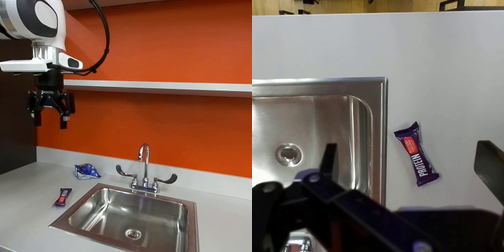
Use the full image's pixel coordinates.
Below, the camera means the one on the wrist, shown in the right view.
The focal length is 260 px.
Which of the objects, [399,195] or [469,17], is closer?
[469,17]

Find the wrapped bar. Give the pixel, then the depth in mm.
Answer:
(417,154), 519 mm

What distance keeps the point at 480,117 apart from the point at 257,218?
1.671 feet

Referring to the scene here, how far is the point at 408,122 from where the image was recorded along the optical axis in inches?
20.56

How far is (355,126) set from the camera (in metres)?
0.605

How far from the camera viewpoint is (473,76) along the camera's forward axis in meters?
0.500

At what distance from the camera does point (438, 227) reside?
8.7 centimetres

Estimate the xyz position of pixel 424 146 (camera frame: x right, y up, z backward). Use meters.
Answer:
(0.095, -0.043, -0.543)

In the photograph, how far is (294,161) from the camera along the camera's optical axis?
649 millimetres

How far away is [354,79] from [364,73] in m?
0.022

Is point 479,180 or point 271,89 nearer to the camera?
point 271,89

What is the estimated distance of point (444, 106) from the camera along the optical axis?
515 mm

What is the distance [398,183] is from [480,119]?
21.8cm

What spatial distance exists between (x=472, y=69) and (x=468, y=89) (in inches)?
1.52

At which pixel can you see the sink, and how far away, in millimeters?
[379,140], 529 millimeters

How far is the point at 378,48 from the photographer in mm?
469

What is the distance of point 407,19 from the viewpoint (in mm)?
455

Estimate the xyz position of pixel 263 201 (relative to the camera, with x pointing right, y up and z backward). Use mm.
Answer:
(-43, -29, -95)

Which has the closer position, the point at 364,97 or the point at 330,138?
the point at 364,97
